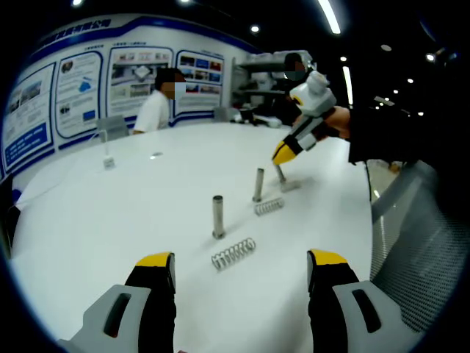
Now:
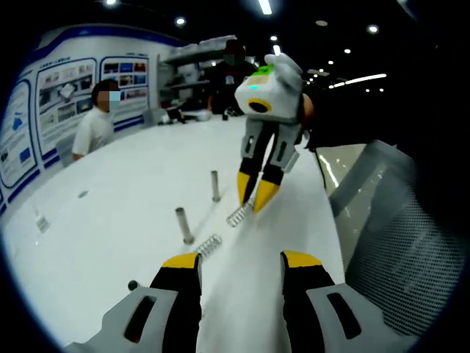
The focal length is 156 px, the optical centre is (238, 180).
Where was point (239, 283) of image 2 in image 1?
[288, 239]
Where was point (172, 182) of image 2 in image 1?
[244, 164]
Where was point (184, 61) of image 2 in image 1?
[258, 68]
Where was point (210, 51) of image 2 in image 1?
[283, 63]
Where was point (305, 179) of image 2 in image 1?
[352, 190]
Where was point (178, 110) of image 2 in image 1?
[251, 113]
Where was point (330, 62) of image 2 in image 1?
[395, 92]
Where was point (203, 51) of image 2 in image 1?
[276, 62]
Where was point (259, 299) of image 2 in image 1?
[300, 255]
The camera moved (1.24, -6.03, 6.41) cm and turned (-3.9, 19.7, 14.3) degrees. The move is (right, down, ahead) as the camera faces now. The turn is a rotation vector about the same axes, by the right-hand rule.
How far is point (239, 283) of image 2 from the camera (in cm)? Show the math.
Same point in image 1: (288, 239)
Lens distortion: too large to triangulate
Depth ≈ 14.9 cm
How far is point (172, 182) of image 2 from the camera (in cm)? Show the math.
Same point in image 1: (244, 164)
Lens distortion: small
With the camera's turn undone = (244, 164) rotated by (3.9, -19.7, -14.3) degrees = (183, 158)
Parallax in y = 158 − 182 = -24 px
Pixels from centre = 158 − 180 = -22 px
Depth = (focal length × move down − pixels from centre × move ahead) / parallax = (156 × (-6.03) − (-22) × 6.41) / (-24) = (-940.68 − (-141.02)) / (-24) = -799.66 / (-24) = 33.3 cm
